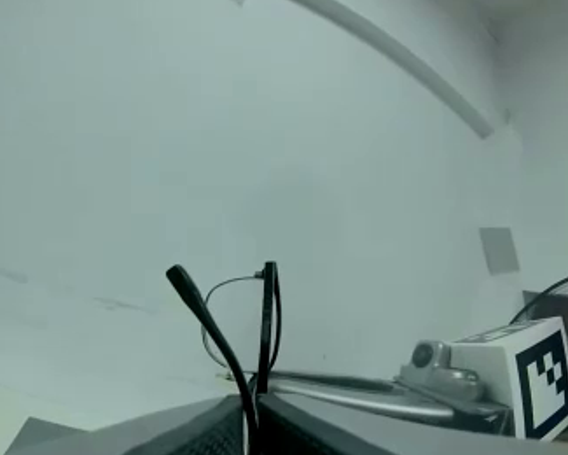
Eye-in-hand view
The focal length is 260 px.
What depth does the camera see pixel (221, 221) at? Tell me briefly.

The range from the camera to pixel (221, 221) is 631 mm.

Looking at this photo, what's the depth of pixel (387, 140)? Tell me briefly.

From the viewpoint of this photo, pixel (387, 140) is 887 mm away.

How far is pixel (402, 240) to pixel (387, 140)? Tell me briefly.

Measured in 3D, the distance from pixel (402, 240) to pixel (387, 140) is 340 mm.

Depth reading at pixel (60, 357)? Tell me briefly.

The z-distance from the camera to pixel (60, 357) is 433 mm.

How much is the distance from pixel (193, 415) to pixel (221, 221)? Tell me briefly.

The Euclidean distance from pixel (193, 415) to pixel (221, 221) measures 572 mm.

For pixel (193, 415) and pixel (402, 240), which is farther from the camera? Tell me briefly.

Ranking pixel (193, 415) and pixel (402, 240) by depth, the farther comes out as pixel (402, 240).

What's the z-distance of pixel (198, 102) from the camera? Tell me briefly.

The distance from the camera to pixel (198, 102) is 641 mm.

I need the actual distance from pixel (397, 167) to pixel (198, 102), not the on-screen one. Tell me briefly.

The estimated distance from pixel (198, 102) to pixel (397, 167) is 664 mm.

